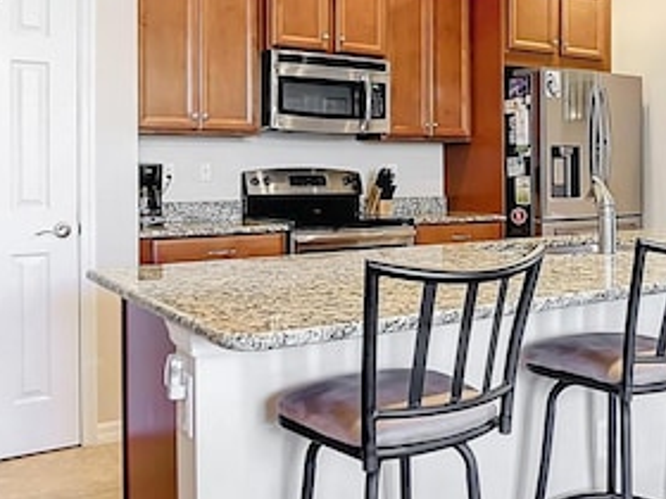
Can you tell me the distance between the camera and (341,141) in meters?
4.89

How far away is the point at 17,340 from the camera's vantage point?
3.56 meters

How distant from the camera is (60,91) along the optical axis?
11.5ft

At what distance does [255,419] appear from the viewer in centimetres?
174

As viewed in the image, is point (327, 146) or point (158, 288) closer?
point (158, 288)

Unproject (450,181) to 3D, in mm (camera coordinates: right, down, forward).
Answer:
(780, -448, 5226)

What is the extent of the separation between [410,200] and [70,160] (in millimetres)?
2265

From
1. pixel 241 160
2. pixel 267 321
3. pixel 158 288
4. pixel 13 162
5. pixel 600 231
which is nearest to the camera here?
pixel 267 321

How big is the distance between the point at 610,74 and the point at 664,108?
1.42 feet

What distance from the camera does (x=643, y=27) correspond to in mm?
4948

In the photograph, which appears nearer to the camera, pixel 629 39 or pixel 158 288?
pixel 158 288

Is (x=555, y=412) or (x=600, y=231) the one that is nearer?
(x=555, y=412)

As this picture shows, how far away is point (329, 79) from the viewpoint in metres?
4.36

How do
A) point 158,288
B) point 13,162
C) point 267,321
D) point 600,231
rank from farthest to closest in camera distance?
point 13,162 > point 600,231 > point 158,288 > point 267,321

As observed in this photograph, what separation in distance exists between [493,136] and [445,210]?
27.0 inches

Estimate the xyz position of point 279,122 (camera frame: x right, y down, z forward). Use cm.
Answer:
(-27, -67, 425)

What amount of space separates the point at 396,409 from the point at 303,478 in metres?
0.32

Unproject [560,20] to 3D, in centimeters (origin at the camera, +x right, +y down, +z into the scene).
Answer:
(143, -144, 483)

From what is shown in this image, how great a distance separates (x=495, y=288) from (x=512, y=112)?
118 inches

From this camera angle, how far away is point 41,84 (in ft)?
11.4

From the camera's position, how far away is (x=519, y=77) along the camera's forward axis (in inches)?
182

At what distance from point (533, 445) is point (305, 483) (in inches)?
30.2

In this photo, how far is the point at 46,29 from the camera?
11.4 feet
